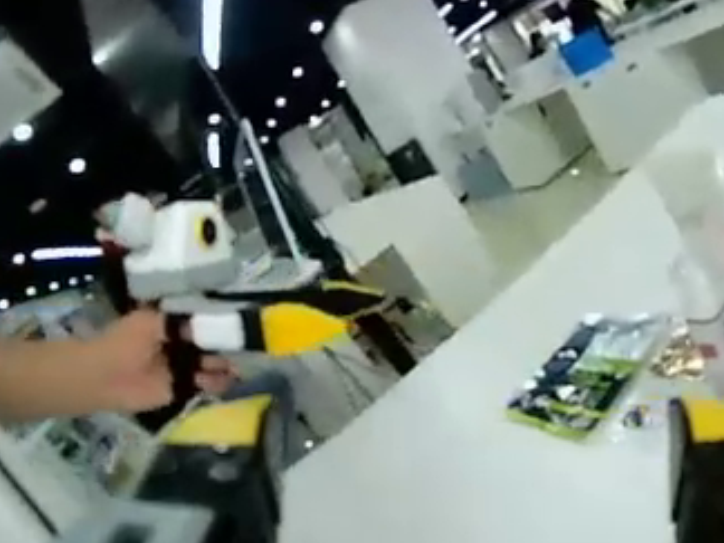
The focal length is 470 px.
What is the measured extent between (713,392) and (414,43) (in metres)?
4.76

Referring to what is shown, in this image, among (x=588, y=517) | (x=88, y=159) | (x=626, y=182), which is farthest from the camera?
(x=88, y=159)

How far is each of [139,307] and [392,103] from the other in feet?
14.85

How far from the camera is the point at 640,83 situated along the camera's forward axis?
7.034ft

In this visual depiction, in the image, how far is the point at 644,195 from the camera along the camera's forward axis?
0.64 meters

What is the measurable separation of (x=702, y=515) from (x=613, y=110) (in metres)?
2.97

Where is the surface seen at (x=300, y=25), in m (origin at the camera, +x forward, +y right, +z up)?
(4.444, -0.762, 2.527)

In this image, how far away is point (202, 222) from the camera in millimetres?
326

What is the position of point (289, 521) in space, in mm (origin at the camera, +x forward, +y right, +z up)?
(493, -100, -294)

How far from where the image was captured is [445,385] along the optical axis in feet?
1.84

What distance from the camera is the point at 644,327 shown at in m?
0.40

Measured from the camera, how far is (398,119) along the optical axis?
4599mm

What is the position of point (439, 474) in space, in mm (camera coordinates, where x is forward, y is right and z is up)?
(424, 65, -201)

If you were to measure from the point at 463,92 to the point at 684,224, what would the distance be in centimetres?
396.9

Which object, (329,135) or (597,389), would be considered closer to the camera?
(597,389)

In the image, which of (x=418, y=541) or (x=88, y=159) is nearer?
(x=418, y=541)

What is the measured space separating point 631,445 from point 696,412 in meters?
0.27

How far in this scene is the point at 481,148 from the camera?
4095 mm

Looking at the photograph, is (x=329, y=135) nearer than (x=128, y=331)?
No

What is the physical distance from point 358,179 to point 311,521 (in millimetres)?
4772

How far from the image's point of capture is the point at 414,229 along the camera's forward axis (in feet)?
6.99

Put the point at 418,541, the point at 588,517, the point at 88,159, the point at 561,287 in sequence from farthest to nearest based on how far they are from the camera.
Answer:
the point at 88,159
the point at 561,287
the point at 418,541
the point at 588,517

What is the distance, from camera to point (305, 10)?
4154 millimetres
